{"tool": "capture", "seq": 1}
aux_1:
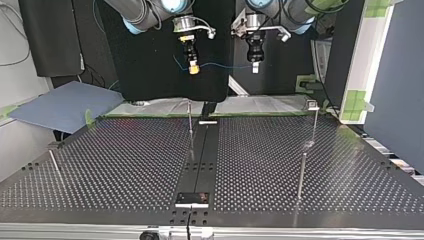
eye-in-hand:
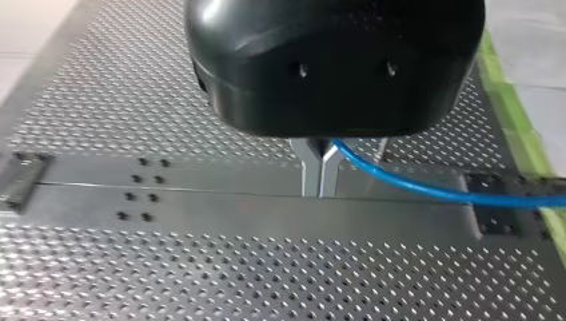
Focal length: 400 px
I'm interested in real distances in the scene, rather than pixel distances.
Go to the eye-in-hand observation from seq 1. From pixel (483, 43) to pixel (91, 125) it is 71.5 cm.
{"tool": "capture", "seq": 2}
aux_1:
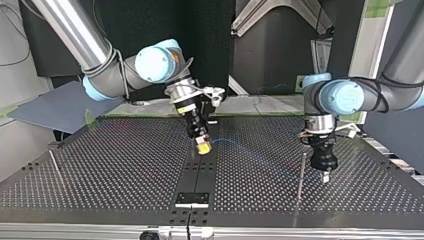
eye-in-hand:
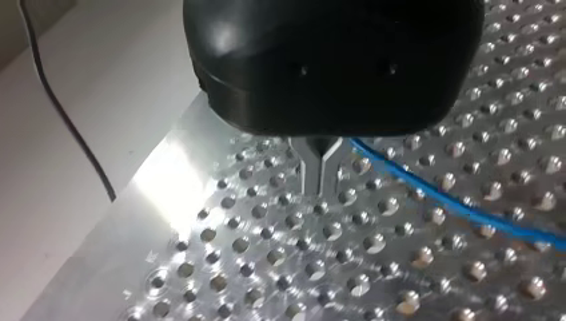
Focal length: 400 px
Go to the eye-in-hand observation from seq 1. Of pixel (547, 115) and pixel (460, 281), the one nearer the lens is pixel (460, 281).
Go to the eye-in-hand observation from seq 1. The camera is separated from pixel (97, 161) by 56.8 cm.
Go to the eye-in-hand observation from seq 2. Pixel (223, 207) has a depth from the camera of 21.5 cm.
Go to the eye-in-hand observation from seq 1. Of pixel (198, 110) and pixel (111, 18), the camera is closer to pixel (198, 110).
